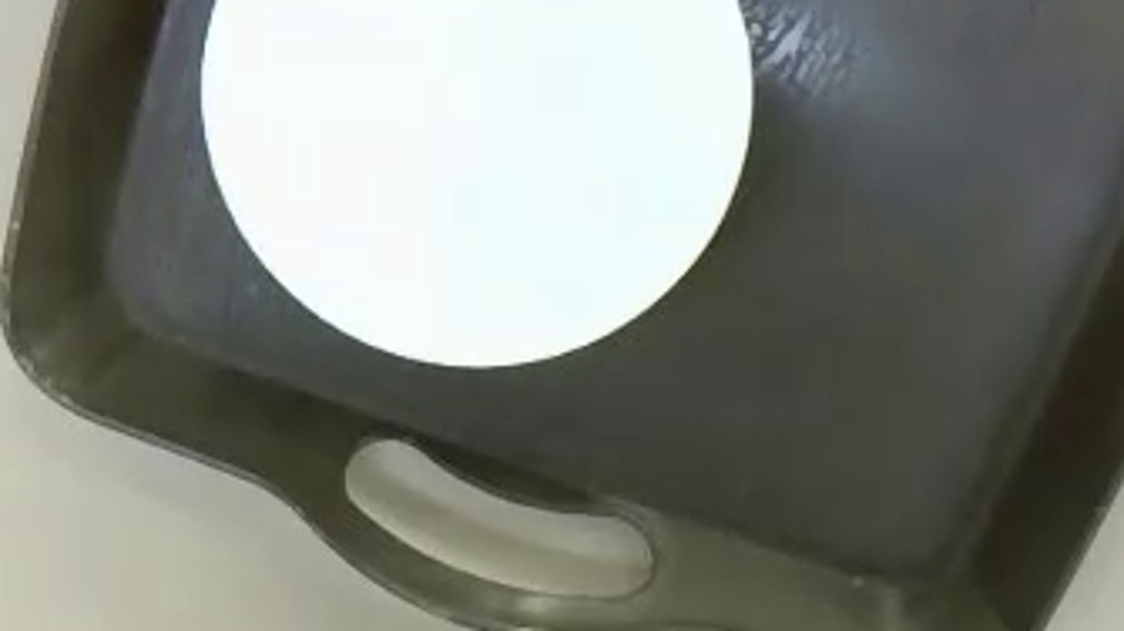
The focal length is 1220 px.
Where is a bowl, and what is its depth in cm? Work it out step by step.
Pixel: (478, 88)
Opposite edges: (202, 92), (753, 92)
Size in the image = 753 - 202 = 551 px
Real size: about 11.2 cm
Distance = focal length * real size / size in the image = 1220 * 11.2 / 551 = 24.8 cm
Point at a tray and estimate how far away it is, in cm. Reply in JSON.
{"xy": [1092, 99], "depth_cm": 27.7}
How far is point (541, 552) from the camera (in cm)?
31.7
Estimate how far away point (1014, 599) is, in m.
0.31
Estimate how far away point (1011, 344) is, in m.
0.30
